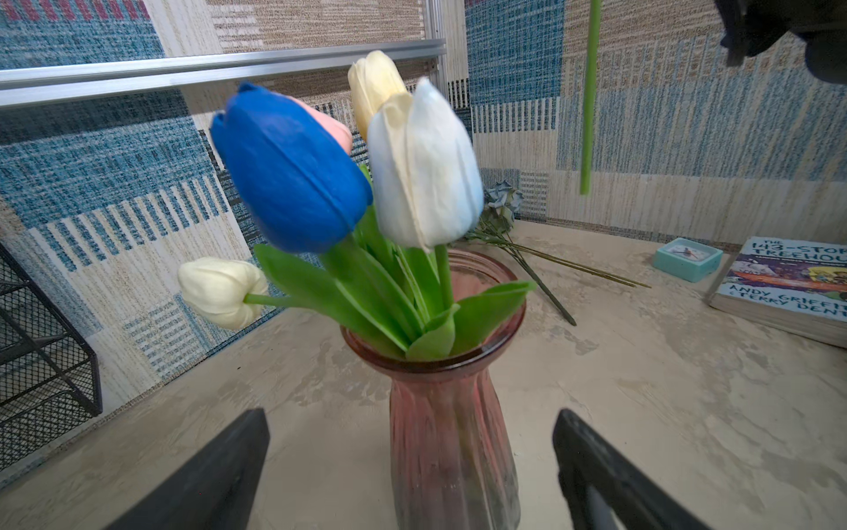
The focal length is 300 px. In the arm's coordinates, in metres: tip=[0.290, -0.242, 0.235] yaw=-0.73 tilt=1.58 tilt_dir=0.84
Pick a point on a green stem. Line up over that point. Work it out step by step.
Green stem: at (445, 269)
Going straight down, the gripper lands: below the picture
Offset right in the picture ≈ 0.020 m
Offset up in the picture ≈ 0.036 m
Picture right, in the arm's axes = (cos(yaw), sin(yaw)) = (cos(-0.73), sin(-0.73)) = (0.745, -0.667)
Picture up, in the arm's axes = (-sin(yaw), cos(yaw)) = (0.667, 0.745)
Move = offset right × picture right + offset up × picture up = 0.020 × (0.745, -0.667) + 0.036 × (0.667, 0.745) = (0.039, 0.013) m
New position = tip + move = (0.290, -0.242) + (0.039, 0.013) = (0.329, -0.229) m
Length of the move = √(0.039² + 0.013²) = 0.041 m
Lined up already (within 0.02 m)? 0.041 ≥ 0.02, so no
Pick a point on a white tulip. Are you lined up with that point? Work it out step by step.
White tulip: at (215, 282)
Going straight down, the gripper lands: below the picture
Offset right in the picture ≈ -0.088 m
Offset up in the picture ≈ 0.064 m
Picture right, in the arm's axes = (cos(yaw), sin(yaw)) = (cos(-0.73), sin(-0.73)) = (0.745, -0.667)
Picture up, in the arm's axes = (-sin(yaw), cos(yaw)) = (0.667, 0.745)
Move = offset right × picture right + offset up × picture up = -0.088 × (0.745, -0.667) + 0.064 × (0.667, 0.745) = (-0.023, 0.106) m
New position = tip + move = (0.290, -0.242) + (-0.023, 0.106) = (0.267, -0.136) m
Length of the move = √((-0.023)² + 0.106²) = 0.108 m
Lined up (within 0.02 m)? 0.108 ≥ 0.02, so no
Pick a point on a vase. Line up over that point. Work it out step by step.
Vase: at (454, 477)
Going straight down, the gripper lands: below the picture
Offset right in the picture ≈ 0.011 m
Offset up in the picture ≈ 0.043 m
Picture right, in the arm's axes = (cos(yaw), sin(yaw)) = (cos(-0.73), sin(-0.73)) = (0.745, -0.667)
Picture up, in the arm's axes = (-sin(yaw), cos(yaw)) = (0.667, 0.745)
Move = offset right × picture right + offset up × picture up = 0.011 × (0.745, -0.667) + 0.043 × (0.667, 0.745) = (0.037, 0.025) m
New position = tip + move = (0.290, -0.242) + (0.037, 0.025) = (0.327, -0.217) m
Length of the move = √(0.037² + 0.025²) = 0.045 m
Lined up already (within 0.02 m)? 0.045 ≥ 0.02, so no
